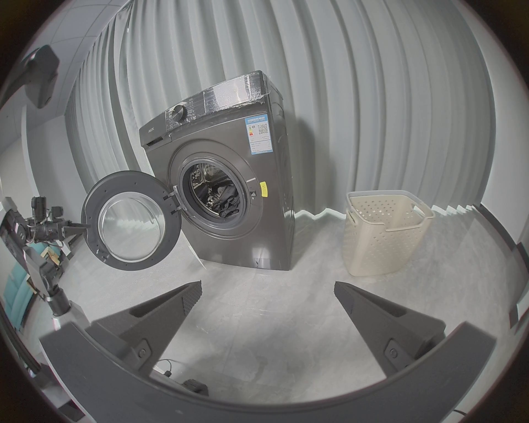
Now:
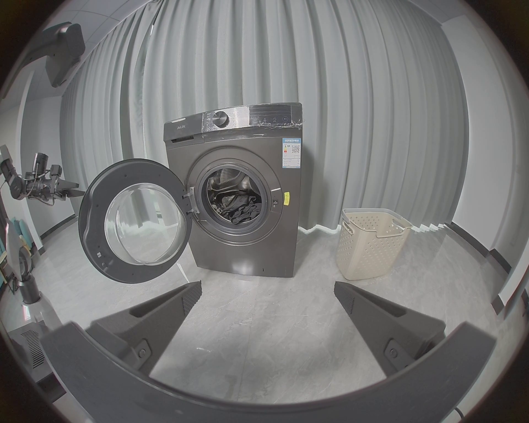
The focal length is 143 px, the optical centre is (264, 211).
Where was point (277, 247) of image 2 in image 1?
[265, 241]
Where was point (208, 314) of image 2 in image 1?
[203, 305]
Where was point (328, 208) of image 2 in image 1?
[338, 190]
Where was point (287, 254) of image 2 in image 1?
[278, 247]
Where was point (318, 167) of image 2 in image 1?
[320, 143]
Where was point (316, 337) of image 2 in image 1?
[303, 340]
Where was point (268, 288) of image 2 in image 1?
[262, 281]
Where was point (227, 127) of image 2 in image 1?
[186, 120]
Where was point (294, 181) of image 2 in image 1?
[269, 167]
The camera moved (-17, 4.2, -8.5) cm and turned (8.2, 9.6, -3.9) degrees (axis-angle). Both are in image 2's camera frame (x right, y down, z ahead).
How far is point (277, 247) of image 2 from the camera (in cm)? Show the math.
Same point in image 1: (265, 241)
Lens distortion: small
Corrected for the turn = (265, 241) rotated by (-8.2, -9.6, 3.9) degrees = (237, 263)
Parallax in x = 237 - 277 = -40 px
Pixels from centre = 237 - 264 = -27 px
Depth = (focal length · move right - pixels from centre · move ahead) / parallax = (143 · (-17) - (-27) · (-8.5)) / (-40) = (-2431 - 229.5) / (-40) = -2660.5 / (-40) = 66.5 cm
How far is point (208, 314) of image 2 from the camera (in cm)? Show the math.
Same point in image 1: (203, 305)
Lens distortion: too large to triangulate
Depth by eye ≈ 56.9 cm
